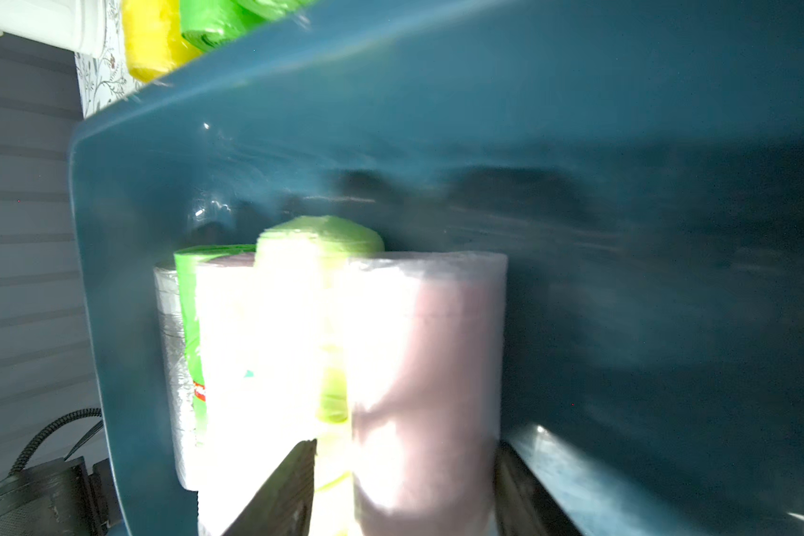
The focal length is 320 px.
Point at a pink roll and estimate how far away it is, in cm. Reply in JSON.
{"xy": [401, 474], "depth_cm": 8.0}
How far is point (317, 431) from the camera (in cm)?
10.4
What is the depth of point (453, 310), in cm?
7.7
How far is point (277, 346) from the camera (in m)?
0.108
